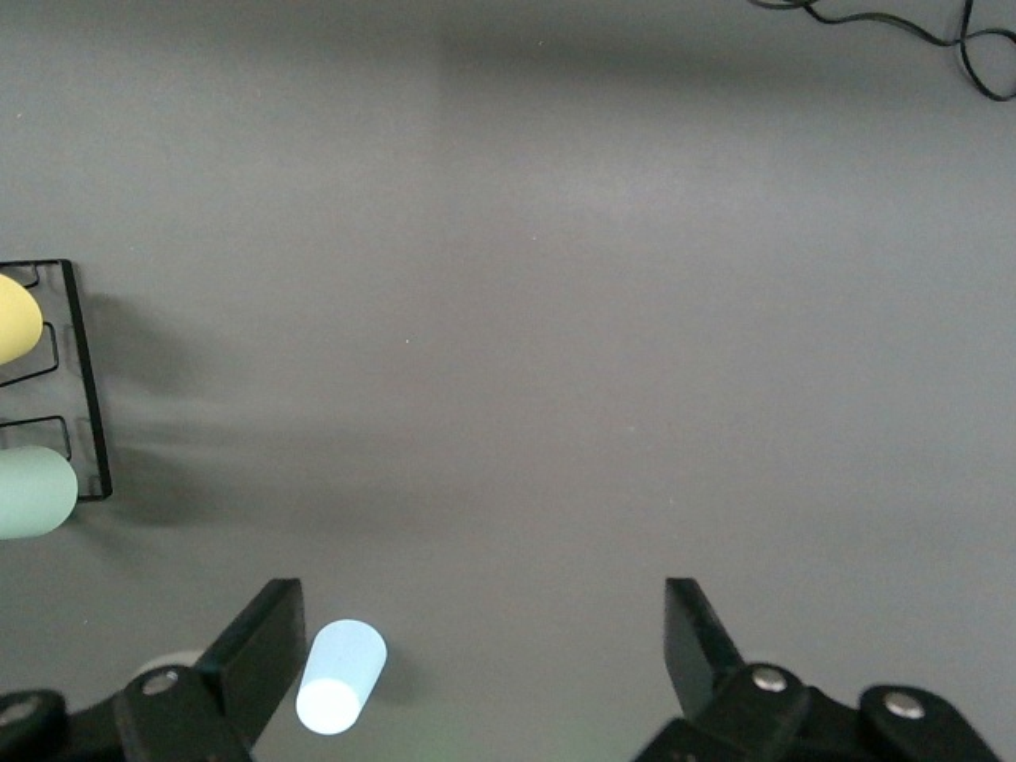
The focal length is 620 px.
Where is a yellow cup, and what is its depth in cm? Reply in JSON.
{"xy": [19, 308], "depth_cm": 47.3}
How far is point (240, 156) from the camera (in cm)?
53.6
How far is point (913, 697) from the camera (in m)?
0.10
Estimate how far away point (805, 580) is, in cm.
63.5
